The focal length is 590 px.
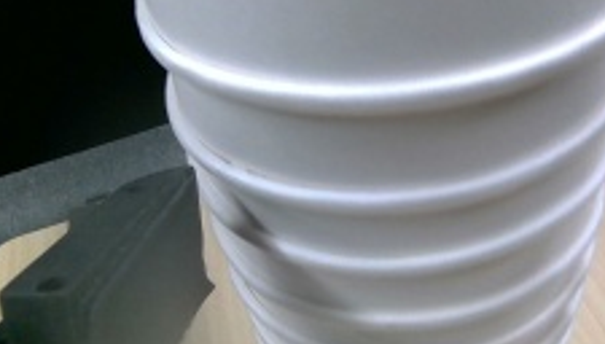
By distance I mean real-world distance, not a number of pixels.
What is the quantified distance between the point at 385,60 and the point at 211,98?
2.3 cm

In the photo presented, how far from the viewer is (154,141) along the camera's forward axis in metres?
1.621

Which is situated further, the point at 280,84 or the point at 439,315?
the point at 439,315

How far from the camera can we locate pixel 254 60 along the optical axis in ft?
0.205

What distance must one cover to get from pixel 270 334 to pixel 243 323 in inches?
10.97

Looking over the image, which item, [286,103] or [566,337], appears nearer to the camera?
[286,103]

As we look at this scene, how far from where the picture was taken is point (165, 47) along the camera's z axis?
0.071 metres

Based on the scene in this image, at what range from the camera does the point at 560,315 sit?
0.099 meters

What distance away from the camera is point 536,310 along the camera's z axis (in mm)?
89

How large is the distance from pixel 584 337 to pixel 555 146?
301 mm

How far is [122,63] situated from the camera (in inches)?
48.41

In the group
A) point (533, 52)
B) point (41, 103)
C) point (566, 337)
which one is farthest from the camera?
point (41, 103)

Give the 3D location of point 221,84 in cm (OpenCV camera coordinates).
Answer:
(-0.9, -1.0, 6.5)

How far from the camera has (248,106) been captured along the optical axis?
0.066 m

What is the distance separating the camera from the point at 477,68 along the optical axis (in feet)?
0.191

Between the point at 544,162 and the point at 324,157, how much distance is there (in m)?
0.027

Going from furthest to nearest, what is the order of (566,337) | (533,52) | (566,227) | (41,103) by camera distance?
(41,103) > (566,337) > (566,227) > (533,52)

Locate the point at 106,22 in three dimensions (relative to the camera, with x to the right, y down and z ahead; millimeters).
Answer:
(-367, -284, 1162)

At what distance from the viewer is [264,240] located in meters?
0.082

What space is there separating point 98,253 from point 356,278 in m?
0.032

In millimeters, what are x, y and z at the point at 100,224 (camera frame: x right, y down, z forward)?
(-26, 7, 82)

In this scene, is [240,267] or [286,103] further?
[240,267]
